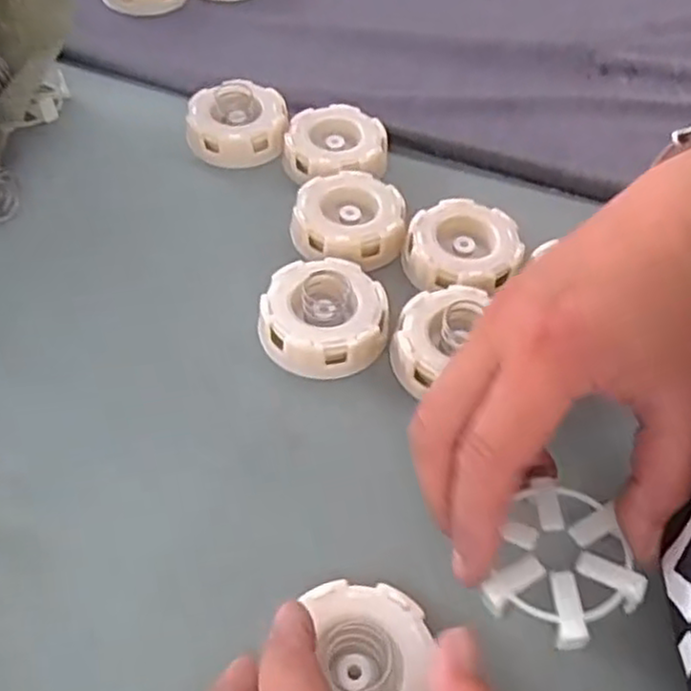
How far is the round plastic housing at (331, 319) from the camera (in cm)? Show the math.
Edges: (257, 320), (389, 320)
True span ~ 6.4 cm
Apparent span = 389 - 257 = 132 px
Focal length ~ 720 px
Distance = focal length * true span / apparent span = 720 * 6.4 / 132 = 34.9 cm
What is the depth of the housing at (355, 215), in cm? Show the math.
Edges: (290, 222), (406, 222)
True span ~ 6.5 cm
Apparent span = 406 - 290 = 116 px
Distance = focal length * true span / apparent span = 720 * 6.5 / 116 = 40.3 cm
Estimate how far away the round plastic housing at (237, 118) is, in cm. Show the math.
Edges: (186, 123), (288, 123)
True span ~ 6.4 cm
Apparent span = 288 - 186 = 102 px
Distance = focal length * true span / apparent span = 720 * 6.4 / 102 = 45.2 cm
